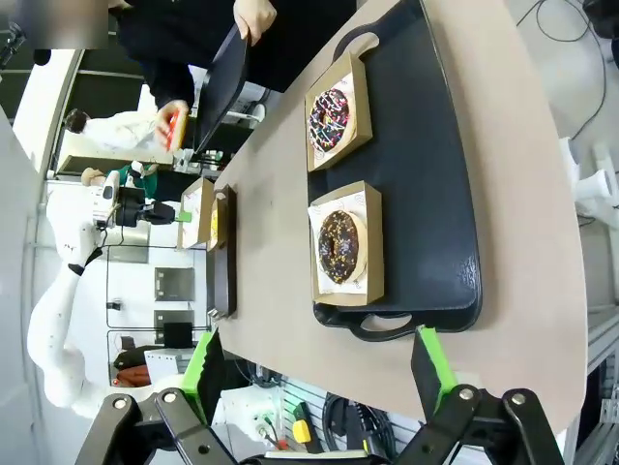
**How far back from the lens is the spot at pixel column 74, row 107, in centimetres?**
~378.1 centimetres.

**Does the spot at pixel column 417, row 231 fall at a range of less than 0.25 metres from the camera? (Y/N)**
N.

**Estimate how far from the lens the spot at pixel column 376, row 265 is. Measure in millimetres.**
~402 millimetres.

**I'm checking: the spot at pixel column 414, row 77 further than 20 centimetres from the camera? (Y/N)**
Y.

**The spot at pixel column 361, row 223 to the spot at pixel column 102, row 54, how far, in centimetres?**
~532.7 centimetres.

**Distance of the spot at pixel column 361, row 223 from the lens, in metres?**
~0.408 metres.

